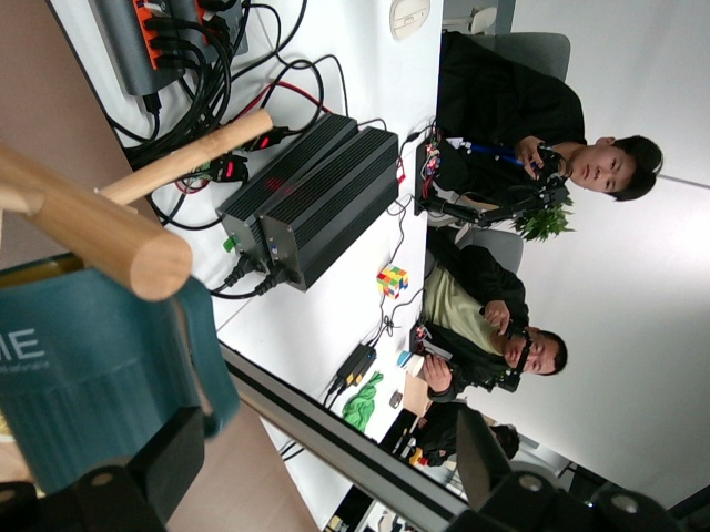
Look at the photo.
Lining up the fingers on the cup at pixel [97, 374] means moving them 9.4 centimeters to the left and 2.1 centimeters up.
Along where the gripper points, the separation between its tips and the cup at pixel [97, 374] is 0.7 centimeters.
